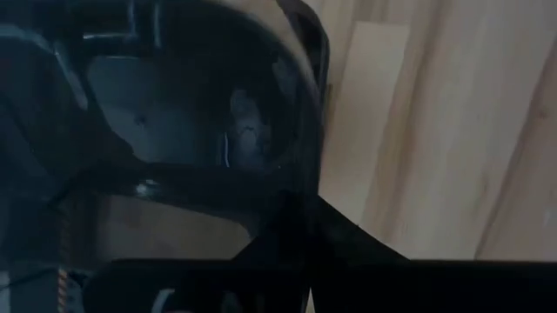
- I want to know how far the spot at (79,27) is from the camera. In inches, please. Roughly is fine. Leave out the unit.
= 7
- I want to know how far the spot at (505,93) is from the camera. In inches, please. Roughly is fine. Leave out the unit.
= 8
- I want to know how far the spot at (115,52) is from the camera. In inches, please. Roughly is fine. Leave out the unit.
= 7
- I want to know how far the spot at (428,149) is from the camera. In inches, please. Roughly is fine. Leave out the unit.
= 9
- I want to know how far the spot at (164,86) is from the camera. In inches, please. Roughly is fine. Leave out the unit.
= 7
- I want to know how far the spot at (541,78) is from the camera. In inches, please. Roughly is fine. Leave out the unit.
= 8
